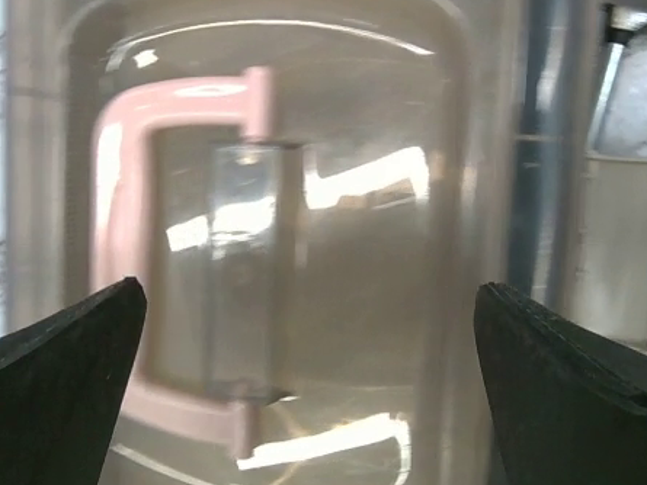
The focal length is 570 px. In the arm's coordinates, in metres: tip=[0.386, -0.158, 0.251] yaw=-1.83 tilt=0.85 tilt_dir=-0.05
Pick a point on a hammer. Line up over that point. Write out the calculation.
Hammer: at (633, 12)
Where the gripper would land: (336, 279)
Offset right in the picture ≈ 0.129 m
Offset up in the picture ≈ 0.128 m
Picture right, in the arm's axes = (cos(yaw), sin(yaw)) = (cos(-1.83), sin(-1.83)) = (-0.256, -0.967)
Picture up, in the arm's axes = (-sin(yaw), cos(yaw)) = (0.967, -0.256)
Move = offset right · picture right + offset up · picture up = 0.129 · (-0.256, -0.967) + 0.128 · (0.967, -0.256) = (0.091, -0.158) m
New position = tip + move = (0.386, -0.158) + (0.091, -0.158) = (0.477, -0.316) m
Length of the move = √(0.091² + (-0.158)²) = 0.182 m
Lined up already (within 0.02 m)? 0.182 ≥ 0.02, so no
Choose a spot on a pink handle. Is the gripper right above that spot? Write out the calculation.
Pink handle: at (149, 108)
Where the gripper would land: (336, 279)
Offset right in the picture ≈ -0.058 m
Offset up in the picture ≈ 0.053 m
Picture right, in the arm's axes = (cos(yaw), sin(yaw)) = (cos(-1.83), sin(-1.83)) = (-0.256, -0.967)
Picture up, in the arm's axes = (-sin(yaw), cos(yaw)) = (0.967, -0.256)
Move = offset right · picture right + offset up · picture up = -0.058 · (-0.256, -0.967) + 0.053 · (0.967, -0.256) = (0.066, 0.043) m
New position = tip + move = (0.386, -0.158) + (0.066, 0.043) = (0.452, -0.115) m
Length of the move = √(0.066² + 0.043²) = 0.079 m
Lined up (within 0.02 m)? 0.079 ≥ 0.02, so no
